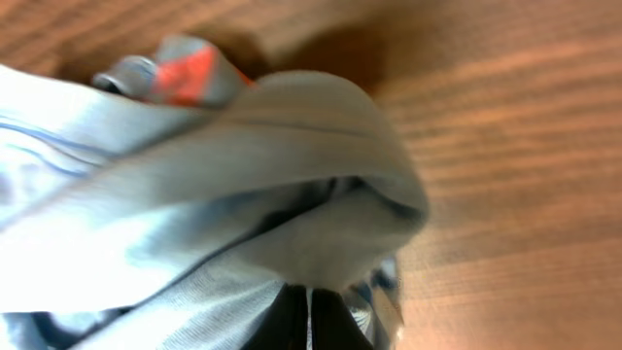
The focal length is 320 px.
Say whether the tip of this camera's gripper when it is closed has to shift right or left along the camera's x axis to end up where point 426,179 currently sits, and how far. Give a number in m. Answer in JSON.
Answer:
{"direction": "right", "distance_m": 0.048}

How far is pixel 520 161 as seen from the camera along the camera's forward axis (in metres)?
0.119

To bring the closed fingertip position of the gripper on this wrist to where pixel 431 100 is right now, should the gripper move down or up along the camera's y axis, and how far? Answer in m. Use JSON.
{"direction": "up", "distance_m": 0.061}

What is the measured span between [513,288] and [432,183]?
71 mm

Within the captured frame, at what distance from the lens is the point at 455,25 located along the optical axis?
10.1 centimetres

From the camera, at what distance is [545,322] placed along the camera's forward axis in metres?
0.154

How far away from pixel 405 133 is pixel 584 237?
0.291 feet

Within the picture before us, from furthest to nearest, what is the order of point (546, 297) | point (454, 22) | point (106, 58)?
point (546, 297), point (106, 58), point (454, 22)

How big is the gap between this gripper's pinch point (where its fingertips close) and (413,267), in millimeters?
76

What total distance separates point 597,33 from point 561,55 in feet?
0.033

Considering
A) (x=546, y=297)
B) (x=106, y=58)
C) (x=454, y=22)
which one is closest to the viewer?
(x=454, y=22)

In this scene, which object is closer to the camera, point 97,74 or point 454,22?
point 454,22

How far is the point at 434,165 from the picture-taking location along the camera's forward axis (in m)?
0.124

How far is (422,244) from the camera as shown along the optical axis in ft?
0.470

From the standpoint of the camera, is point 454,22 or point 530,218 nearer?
point 454,22

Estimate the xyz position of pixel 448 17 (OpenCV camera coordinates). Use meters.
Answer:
(0.045, -0.050, 0.100)

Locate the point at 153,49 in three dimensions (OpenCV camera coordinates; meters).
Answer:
(-0.059, -0.047, 0.119)

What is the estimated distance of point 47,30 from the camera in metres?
0.122

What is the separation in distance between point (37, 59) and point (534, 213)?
213mm

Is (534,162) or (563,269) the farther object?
(563,269)

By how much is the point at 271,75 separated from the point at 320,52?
0.020m

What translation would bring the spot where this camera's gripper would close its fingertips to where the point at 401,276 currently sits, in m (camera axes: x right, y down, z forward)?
(0.046, 0.016, 0.059)

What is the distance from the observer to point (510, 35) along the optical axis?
100 millimetres

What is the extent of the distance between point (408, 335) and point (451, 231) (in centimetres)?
7.4

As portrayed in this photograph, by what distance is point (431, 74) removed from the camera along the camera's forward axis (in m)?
0.109

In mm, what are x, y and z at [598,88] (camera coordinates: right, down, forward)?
(96, -28, 104)

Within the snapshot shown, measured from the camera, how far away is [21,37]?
125mm
